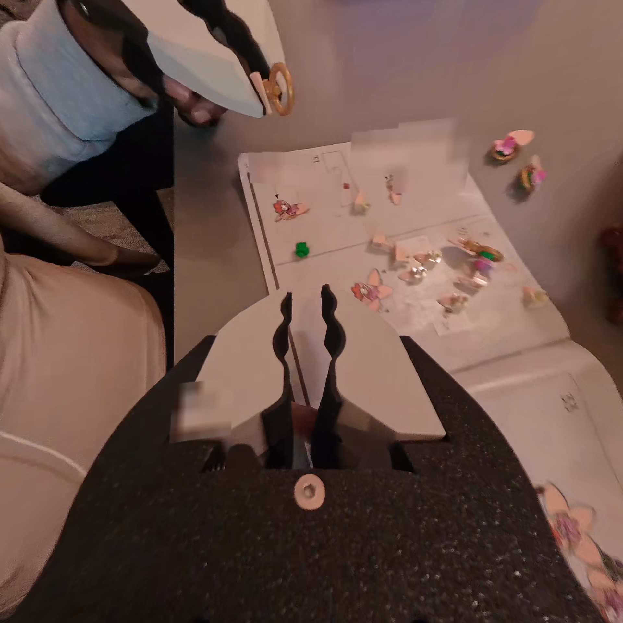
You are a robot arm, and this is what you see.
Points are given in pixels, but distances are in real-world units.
1. What is the Euclidean distance between point 294,460 and point 457,279? Round it.
16 cm
2. I need to know which is nearer the camera, point 335,84 or point 457,279.
Point 457,279
3. Tell me which of point 17,233 and point 285,600 sits nearer to the lens.
Point 285,600
4. For point 294,460 and point 204,256, which is farther from the camera?
Point 204,256
5. Guess how far point 486,127 is from the lens. Round it.
23 cm
